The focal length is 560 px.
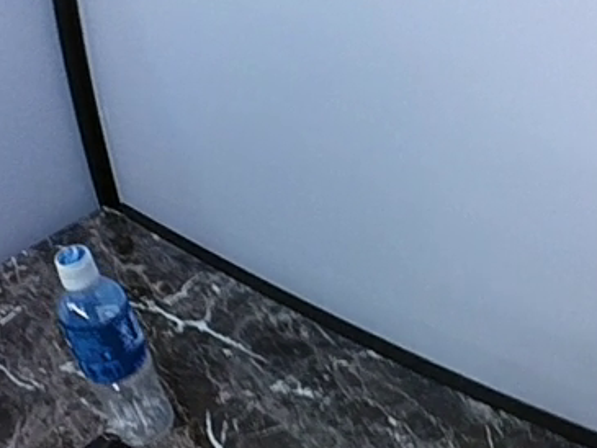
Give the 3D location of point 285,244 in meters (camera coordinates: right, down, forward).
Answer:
(-0.016, 0.024, 0.671)

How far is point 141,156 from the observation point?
0.83m

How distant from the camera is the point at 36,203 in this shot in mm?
864

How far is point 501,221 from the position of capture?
0.45 m

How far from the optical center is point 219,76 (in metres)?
0.62

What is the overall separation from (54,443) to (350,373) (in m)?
0.32

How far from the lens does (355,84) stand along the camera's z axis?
49.1 centimetres

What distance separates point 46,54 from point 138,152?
0.22 meters

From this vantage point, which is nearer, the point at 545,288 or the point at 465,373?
the point at 545,288

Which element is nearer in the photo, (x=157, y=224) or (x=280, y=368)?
(x=280, y=368)

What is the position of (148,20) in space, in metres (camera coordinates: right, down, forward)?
(-0.197, -0.255, 0.667)

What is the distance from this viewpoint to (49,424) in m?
0.53

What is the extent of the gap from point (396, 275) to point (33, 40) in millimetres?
643

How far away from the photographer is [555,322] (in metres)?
0.46

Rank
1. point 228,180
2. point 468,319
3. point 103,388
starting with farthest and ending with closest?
point 228,180 → point 468,319 → point 103,388

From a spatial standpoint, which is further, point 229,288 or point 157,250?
point 157,250

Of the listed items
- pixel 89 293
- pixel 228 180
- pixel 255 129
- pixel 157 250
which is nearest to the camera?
pixel 89 293

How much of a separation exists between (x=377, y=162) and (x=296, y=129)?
101 millimetres

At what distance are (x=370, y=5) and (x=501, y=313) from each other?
0.30 metres

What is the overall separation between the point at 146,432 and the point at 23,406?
6.39 inches

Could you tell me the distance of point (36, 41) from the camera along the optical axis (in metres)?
0.78

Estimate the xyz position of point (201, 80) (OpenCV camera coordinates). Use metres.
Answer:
(-0.116, -0.167, 0.643)

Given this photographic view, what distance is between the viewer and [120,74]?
0.77 metres
